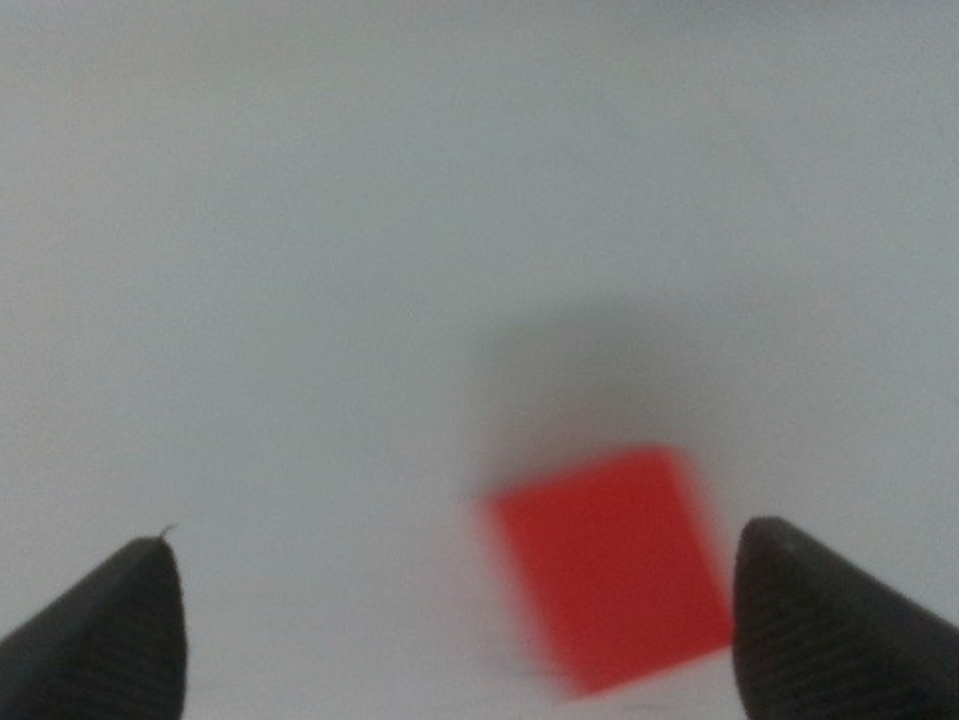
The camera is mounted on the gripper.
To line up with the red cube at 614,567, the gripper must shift right.
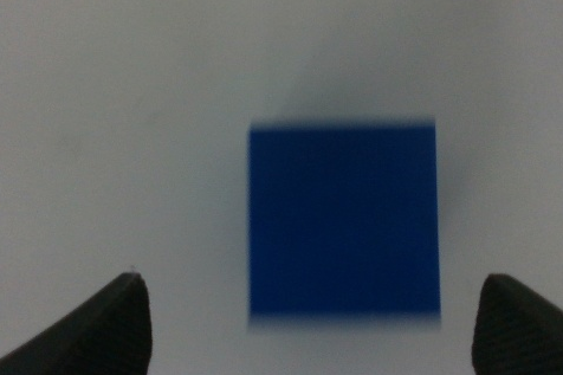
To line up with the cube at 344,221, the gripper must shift right.
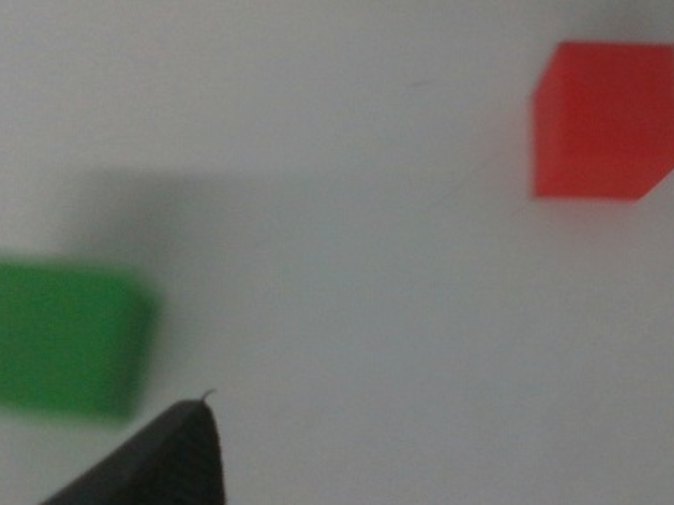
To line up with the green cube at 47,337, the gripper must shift left.
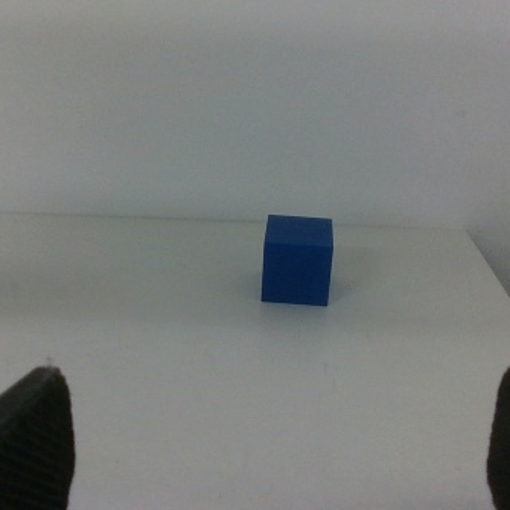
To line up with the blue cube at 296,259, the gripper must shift right.
